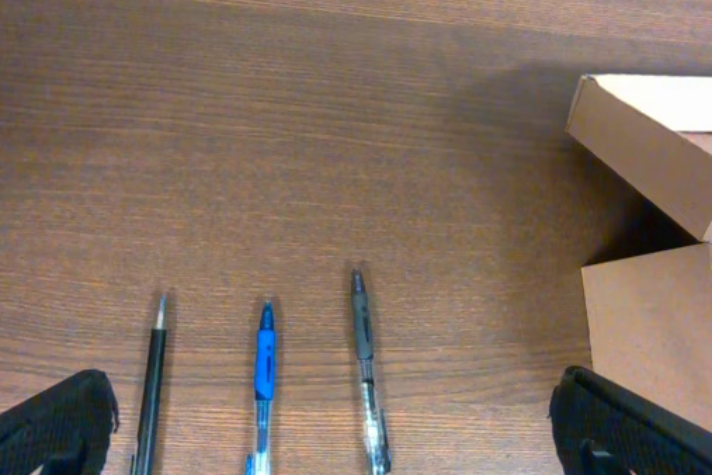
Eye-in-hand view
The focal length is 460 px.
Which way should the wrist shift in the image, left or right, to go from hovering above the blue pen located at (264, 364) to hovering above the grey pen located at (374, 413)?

right

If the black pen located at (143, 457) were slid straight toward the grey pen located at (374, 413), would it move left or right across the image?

right

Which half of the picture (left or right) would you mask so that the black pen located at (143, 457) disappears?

left

